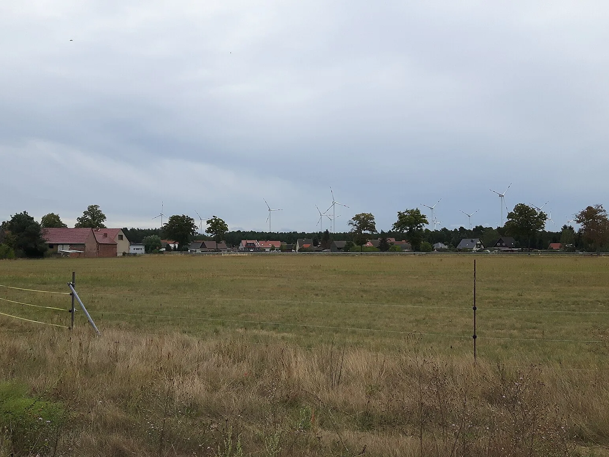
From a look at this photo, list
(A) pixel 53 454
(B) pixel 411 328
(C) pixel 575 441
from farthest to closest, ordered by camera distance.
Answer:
1. (B) pixel 411 328
2. (C) pixel 575 441
3. (A) pixel 53 454

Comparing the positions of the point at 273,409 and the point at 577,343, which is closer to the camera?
the point at 273,409

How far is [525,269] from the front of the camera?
49.9m

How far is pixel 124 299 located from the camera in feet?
79.4

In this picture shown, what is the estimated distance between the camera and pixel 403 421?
594 centimetres

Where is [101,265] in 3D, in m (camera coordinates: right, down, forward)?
(-24.44, 4.54, 60.76)

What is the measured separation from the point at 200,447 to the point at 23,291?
90.5 feet

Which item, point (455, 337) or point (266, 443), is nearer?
point (266, 443)

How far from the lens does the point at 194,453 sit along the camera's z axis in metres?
4.84

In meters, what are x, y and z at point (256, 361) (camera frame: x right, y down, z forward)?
(-0.83, 2.29, 8.70)

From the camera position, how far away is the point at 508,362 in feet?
34.2

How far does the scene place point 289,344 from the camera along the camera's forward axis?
40.3ft

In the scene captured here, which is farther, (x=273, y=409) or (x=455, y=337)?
(x=455, y=337)

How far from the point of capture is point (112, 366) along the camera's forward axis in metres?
8.06

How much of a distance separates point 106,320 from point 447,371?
41.8ft

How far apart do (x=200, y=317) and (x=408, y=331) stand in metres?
7.56

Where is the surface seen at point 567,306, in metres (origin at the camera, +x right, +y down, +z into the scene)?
(11.63, 3.44, 22.61)

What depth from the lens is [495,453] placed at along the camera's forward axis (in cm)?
465

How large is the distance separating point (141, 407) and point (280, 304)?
1656 centimetres

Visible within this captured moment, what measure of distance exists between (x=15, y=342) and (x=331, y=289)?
21.6 meters

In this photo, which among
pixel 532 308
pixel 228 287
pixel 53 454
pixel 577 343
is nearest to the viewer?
pixel 53 454

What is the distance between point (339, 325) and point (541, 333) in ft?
20.6

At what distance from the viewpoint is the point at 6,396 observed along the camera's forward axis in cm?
590
